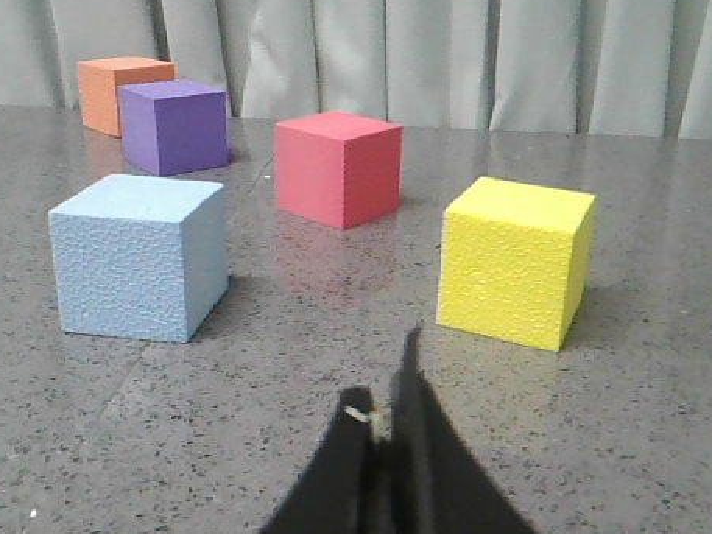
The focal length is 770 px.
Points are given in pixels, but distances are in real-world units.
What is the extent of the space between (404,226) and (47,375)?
0.812ft

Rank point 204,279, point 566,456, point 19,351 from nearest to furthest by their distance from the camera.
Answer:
1. point 566,456
2. point 19,351
3. point 204,279

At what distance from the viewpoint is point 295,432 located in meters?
0.294

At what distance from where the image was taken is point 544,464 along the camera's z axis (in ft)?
0.917

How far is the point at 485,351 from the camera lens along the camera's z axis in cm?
35.3

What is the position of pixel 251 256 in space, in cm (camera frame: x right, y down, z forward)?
(-6.1, -0.6, 44.8)

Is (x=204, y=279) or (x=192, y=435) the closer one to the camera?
(x=192, y=435)

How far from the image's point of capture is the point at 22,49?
768mm

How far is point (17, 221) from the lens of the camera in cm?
48.9

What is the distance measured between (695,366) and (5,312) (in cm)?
32.3

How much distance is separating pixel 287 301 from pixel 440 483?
12.39 inches

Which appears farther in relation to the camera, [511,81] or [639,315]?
[511,81]

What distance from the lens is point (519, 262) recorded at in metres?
0.344

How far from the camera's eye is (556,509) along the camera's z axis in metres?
0.258

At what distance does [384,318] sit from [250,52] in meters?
0.466

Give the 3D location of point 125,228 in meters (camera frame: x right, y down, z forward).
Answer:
(-0.100, -0.017, 0.336)

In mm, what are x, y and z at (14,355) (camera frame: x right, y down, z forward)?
(-148, 38, 341)

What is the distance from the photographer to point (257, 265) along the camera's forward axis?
1.432ft

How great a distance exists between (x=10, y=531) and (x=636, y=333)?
10.97 inches

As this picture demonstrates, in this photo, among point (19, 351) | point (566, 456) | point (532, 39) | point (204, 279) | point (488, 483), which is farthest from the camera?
point (532, 39)

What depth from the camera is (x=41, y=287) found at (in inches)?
15.90

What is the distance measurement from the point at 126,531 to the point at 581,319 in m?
0.238

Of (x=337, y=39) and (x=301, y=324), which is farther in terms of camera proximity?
(x=337, y=39)
